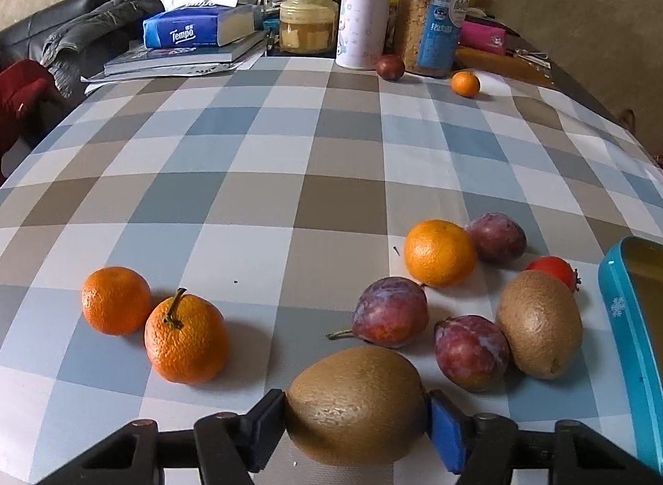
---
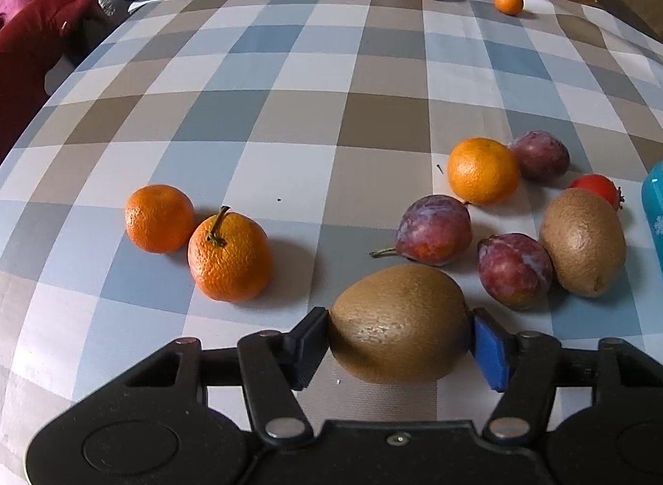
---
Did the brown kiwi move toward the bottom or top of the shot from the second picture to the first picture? Bottom
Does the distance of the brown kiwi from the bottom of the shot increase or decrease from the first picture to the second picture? Increase
